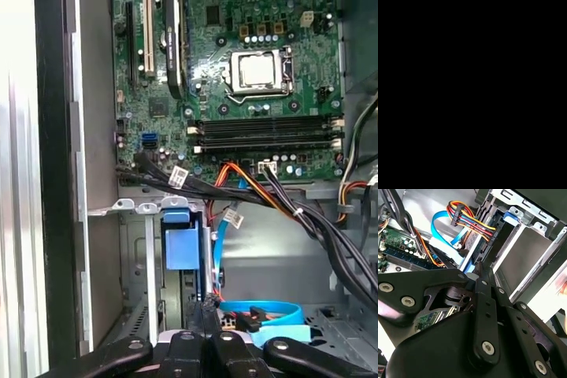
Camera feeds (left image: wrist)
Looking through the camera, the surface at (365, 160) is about 0.340 m away.
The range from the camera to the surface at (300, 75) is 0.336 m.
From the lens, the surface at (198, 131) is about 0.326 m away.
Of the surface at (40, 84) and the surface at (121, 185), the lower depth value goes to the surface at (40, 84).
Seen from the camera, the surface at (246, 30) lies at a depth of 0.336 m.
